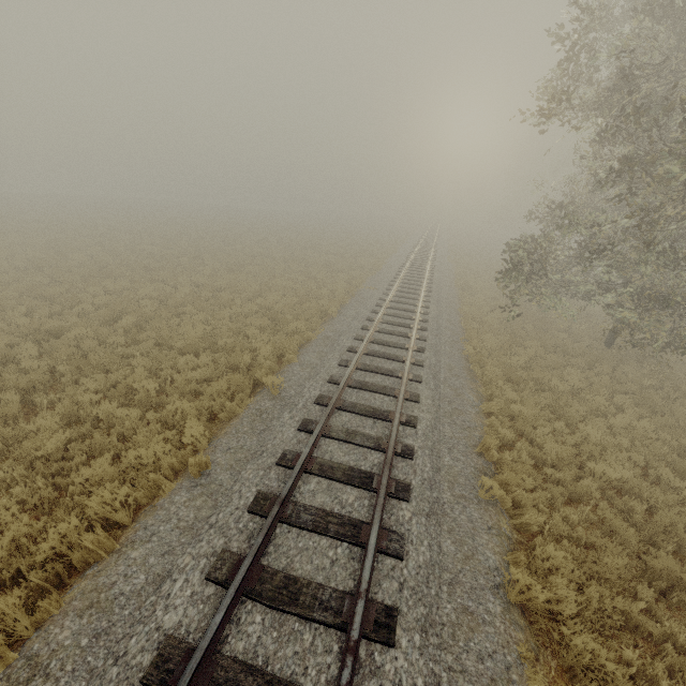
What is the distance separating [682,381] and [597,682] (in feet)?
38.7

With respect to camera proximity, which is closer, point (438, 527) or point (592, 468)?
point (438, 527)

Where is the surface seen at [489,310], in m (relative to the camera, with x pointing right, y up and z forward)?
(7.75, 1.73, 18.17)

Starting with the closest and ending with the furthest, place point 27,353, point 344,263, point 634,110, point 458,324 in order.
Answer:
1. point 634,110
2. point 27,353
3. point 458,324
4. point 344,263

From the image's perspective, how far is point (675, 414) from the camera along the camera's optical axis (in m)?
10.2

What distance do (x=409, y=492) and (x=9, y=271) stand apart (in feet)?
68.7

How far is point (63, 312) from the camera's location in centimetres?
1280

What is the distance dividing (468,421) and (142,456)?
23.9 feet

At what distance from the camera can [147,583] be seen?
4.51 meters

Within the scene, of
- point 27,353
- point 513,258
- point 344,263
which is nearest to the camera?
point 27,353

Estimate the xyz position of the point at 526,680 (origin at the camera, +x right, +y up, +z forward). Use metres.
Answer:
(2.18, -4.00, 4.07)

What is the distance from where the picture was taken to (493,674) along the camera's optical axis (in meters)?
4.00

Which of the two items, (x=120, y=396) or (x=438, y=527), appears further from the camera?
(x=120, y=396)

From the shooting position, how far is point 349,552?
5016mm

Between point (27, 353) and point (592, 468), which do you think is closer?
point (592, 468)

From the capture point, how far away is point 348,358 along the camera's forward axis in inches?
425

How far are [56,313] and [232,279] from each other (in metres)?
7.36

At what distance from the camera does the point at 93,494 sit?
18.8 feet

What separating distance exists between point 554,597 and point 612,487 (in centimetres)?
423

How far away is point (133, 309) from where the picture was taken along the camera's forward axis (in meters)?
13.8

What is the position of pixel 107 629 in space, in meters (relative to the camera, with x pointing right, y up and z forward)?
(-2.76, -3.36, 4.02)
